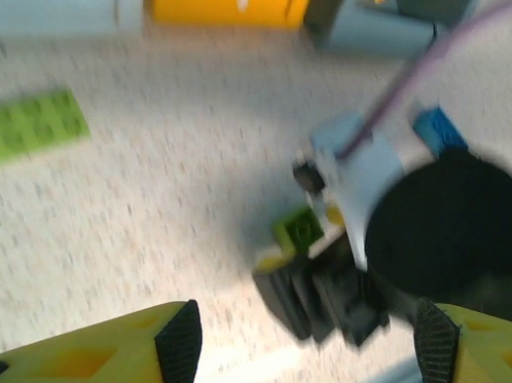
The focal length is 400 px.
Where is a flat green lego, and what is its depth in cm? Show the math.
Pixel: (25, 125)
Endpoints: (16, 97), (32, 151)
Size in the image = √((32 - 16)² + (151 - 97)²) = 56 px
Real size ≈ 3.5 cm
Distance from the camera = focal length × real size / size in the image = 400 × 3.5 / 56 = 25.0 cm
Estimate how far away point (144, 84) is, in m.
0.29
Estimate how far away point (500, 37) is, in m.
0.57
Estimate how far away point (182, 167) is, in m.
0.30
